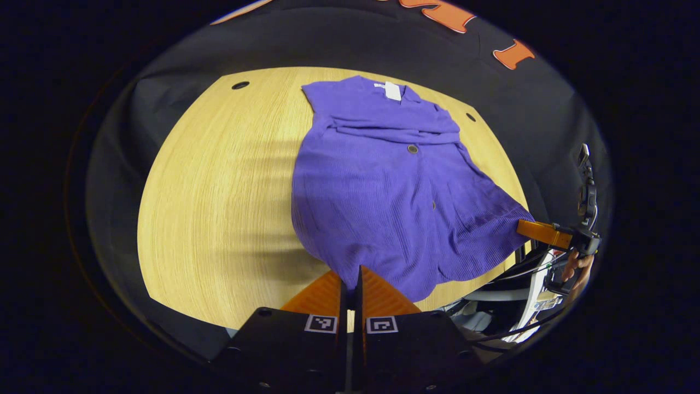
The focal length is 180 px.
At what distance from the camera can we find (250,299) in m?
0.181

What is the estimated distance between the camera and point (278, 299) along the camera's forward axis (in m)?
0.192

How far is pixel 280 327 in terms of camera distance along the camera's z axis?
55 mm
